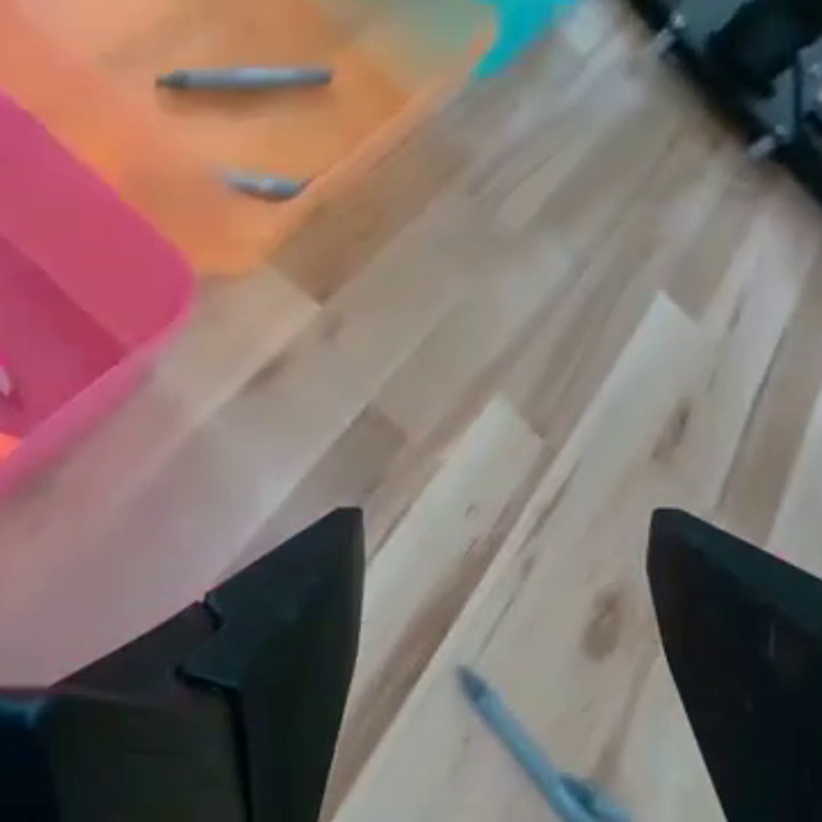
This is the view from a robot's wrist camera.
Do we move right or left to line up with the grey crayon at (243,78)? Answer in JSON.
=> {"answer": "left"}
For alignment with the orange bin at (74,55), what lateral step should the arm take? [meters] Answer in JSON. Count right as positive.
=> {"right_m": -0.174}
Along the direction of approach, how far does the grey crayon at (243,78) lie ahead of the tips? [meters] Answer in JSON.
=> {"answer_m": 0.287}
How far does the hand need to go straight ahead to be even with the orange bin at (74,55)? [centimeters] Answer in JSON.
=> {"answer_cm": 25.2}
